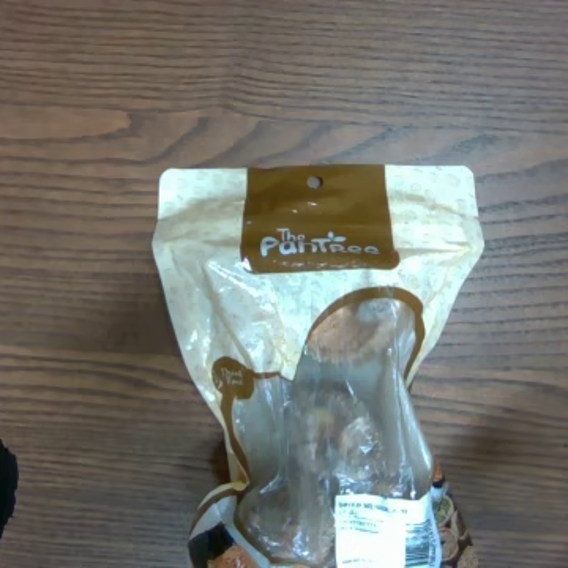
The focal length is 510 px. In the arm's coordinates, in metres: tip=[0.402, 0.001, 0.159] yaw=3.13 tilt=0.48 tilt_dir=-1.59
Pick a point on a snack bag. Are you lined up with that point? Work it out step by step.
Snack bag: at (317, 257)
Spot straight below the gripper: (282, 367)
Offset right in the picture: about 0.015 m
Offset up in the picture: about 0.049 m
Picture right, in the arm's axes = (cos(yaw), sin(yaw)) = (cos(3.13), sin(3.13)) = (-1.000, 0.012)
Picture up, in the arm's axes = (-sin(yaw), cos(yaw)) = (-0.012, -1.000)
Move = offset right * picture right + offset up * picture up = 0.015 * (-1.000, 0.012) + 0.049 * (-0.012, -1.000) = (-0.016, -0.049) m
Goal = tip + move = (0.402, 0.001) + (-0.016, -0.049) = (0.386, -0.048) m
Length of the move = sqrt((-0.016)^2 + (-0.049)^2) = 0.052 m
Lined up (within 0.02 m)? 0.052 >= 0.02, so no
